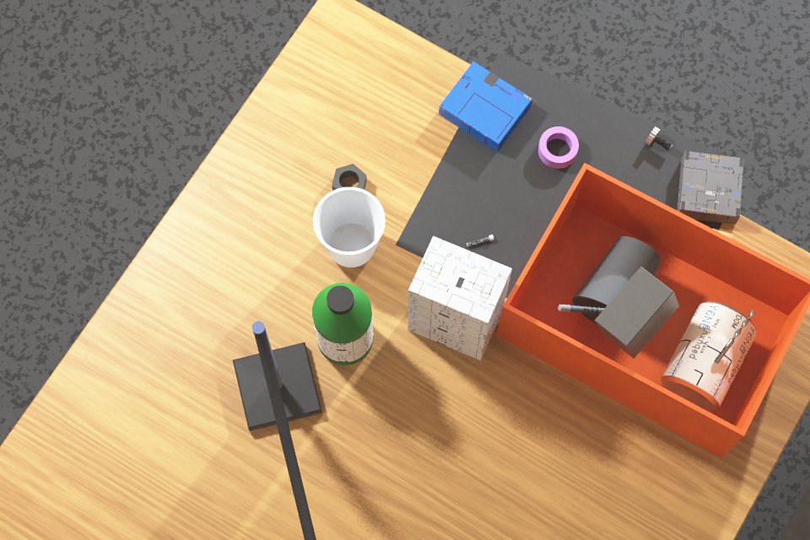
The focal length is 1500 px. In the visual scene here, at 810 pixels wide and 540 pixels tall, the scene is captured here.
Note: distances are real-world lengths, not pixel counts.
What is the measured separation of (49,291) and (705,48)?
1.248 metres

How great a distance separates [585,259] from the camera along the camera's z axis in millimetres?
1827

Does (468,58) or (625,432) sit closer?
(625,432)

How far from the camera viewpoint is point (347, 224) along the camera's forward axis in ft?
6.035

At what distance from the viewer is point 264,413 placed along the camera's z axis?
1.754 meters

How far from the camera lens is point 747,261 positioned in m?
1.730

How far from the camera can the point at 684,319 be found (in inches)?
71.01

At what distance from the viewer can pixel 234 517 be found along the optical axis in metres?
1.731

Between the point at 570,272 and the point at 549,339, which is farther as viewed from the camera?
the point at 570,272

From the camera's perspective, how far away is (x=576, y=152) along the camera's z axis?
1.854m

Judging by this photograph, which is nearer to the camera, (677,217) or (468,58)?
(677,217)

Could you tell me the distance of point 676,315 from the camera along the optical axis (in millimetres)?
1805

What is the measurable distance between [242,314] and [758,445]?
631 millimetres

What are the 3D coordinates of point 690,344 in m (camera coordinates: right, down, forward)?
(0.329, 0.086, 1.728)

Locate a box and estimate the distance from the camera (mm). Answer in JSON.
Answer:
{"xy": [485, 106], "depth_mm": 1864}

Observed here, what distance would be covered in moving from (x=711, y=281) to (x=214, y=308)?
0.602 meters

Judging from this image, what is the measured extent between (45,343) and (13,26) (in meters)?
0.608

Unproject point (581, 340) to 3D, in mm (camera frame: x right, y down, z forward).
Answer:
(212, 84, 1795)
